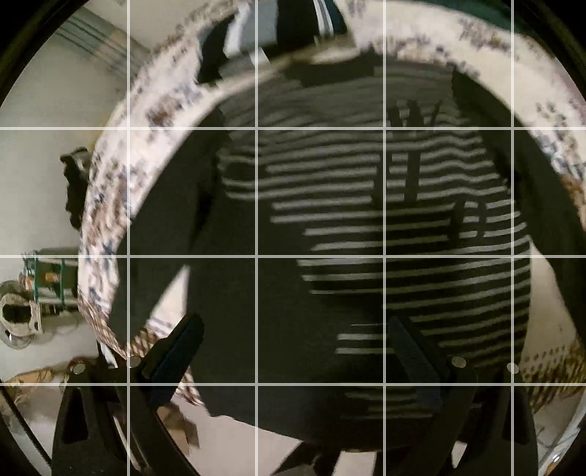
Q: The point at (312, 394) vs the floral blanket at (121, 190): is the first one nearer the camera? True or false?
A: True
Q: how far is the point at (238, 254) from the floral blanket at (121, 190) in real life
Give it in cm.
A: 38.7
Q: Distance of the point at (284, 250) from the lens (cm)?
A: 24.7
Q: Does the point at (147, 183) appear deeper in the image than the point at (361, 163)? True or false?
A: True
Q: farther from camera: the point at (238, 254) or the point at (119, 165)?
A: point at (119, 165)
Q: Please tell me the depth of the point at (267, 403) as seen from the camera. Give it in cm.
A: 23.2
